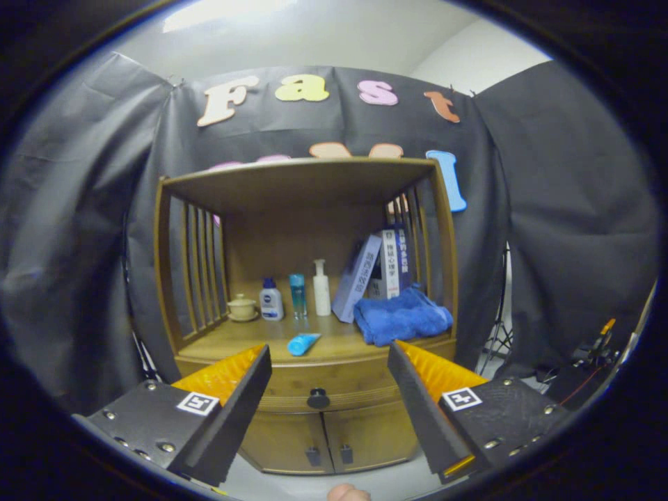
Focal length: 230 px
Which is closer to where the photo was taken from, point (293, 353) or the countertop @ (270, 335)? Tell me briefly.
Point (293, 353), it seems.
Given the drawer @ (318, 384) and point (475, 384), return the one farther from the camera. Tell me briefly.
Probably the drawer @ (318, 384).
